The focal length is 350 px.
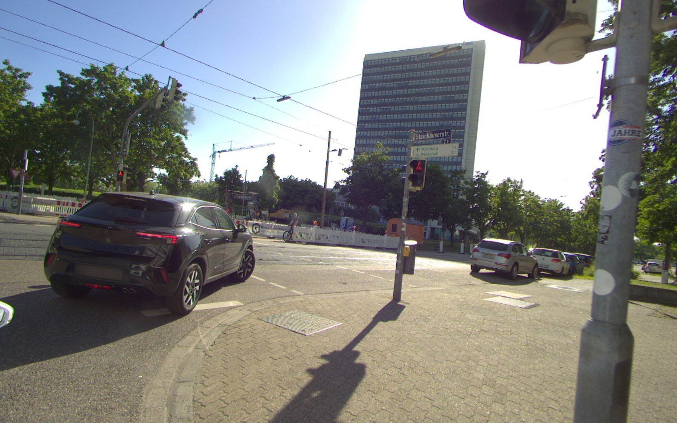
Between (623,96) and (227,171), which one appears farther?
(227,171)

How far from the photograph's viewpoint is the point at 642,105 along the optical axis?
1.17 m

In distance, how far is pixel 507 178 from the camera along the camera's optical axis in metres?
62.5

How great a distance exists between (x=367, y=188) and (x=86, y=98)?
83.9ft

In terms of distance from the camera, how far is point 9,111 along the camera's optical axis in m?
28.8

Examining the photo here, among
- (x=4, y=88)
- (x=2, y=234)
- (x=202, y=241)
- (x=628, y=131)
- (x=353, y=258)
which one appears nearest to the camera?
(x=628, y=131)

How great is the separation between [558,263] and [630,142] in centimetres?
2050

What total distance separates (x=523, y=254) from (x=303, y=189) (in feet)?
158

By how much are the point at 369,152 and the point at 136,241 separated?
3528cm

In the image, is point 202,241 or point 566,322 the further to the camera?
point 566,322

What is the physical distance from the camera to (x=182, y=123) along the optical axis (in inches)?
1533

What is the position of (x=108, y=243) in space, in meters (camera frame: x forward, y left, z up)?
(4.11, 2.74, -0.25)

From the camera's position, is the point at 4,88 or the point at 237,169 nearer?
the point at 4,88

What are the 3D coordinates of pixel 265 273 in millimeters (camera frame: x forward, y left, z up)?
(8703, 1860, -1264)

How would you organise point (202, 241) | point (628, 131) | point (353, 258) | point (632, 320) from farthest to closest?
1. point (353, 258)
2. point (632, 320)
3. point (202, 241)
4. point (628, 131)

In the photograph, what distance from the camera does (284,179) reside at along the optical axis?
6672cm

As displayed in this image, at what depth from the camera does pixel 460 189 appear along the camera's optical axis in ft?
176

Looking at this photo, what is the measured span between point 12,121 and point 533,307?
132 ft

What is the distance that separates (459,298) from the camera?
873 cm

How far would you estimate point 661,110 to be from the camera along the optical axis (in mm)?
1275

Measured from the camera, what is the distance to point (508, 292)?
11106 mm

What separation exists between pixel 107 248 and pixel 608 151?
463cm

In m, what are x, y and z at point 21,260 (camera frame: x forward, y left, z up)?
(6.60, 6.04, -0.72)
